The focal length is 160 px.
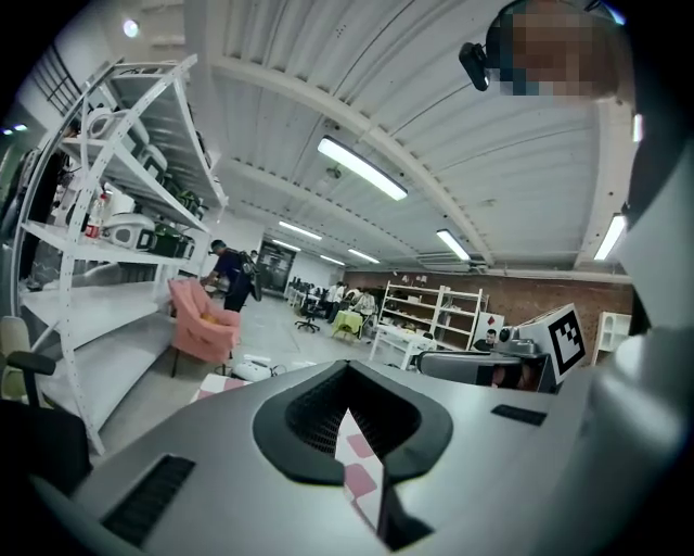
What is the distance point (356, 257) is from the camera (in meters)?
5.348

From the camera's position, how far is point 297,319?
4.720 metres

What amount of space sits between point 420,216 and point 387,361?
2.993 m

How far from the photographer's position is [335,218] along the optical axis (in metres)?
3.978

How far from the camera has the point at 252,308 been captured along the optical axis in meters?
4.223

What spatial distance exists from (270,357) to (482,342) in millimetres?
3727

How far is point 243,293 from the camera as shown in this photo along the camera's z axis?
89.02 inches

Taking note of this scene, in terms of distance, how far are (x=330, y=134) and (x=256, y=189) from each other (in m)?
2.608

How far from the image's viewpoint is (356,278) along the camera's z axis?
580.6 cm

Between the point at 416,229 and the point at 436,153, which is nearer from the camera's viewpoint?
the point at 436,153

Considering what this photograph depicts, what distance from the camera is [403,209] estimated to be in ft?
9.091

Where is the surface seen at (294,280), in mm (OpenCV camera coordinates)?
(-1645, 48, 5086)

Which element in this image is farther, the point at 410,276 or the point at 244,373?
the point at 410,276

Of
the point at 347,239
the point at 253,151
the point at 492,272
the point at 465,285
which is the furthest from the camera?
the point at 347,239

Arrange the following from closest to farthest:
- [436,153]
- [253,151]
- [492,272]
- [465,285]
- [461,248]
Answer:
1. [436,153]
2. [253,151]
3. [461,248]
4. [492,272]
5. [465,285]

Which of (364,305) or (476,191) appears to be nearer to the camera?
(476,191)

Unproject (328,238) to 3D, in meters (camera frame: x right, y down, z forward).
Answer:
(-0.554, -1.252, 4.919)

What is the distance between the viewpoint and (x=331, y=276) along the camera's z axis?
551.9cm

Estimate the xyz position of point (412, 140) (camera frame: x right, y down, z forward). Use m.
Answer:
(0.722, -1.507, 1.398)

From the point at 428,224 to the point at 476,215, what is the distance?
94.5 cm

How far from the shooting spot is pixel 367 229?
150.80 inches

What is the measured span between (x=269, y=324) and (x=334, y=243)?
9.757 feet

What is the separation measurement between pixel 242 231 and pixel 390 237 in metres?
4.306
